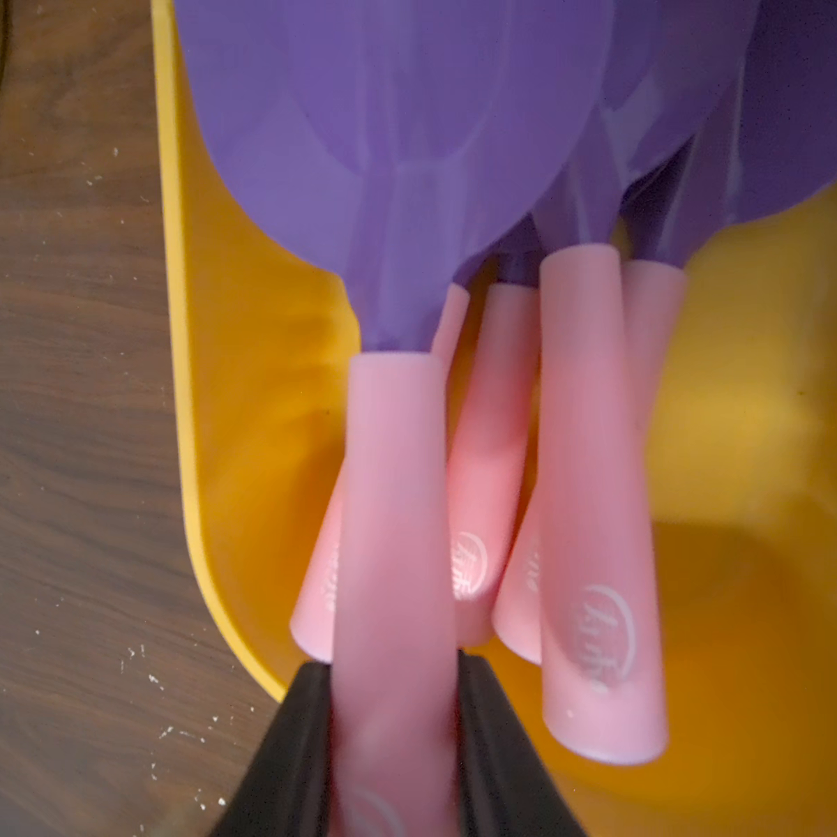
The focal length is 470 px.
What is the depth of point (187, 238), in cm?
11.4
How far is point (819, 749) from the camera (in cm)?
9.7
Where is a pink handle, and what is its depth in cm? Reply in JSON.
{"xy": [394, 643], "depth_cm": 7.0}
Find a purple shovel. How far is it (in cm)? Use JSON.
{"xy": [394, 120], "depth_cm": 7.7}
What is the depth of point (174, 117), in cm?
10.9
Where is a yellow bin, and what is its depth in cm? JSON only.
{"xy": [836, 446], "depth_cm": 11.5}
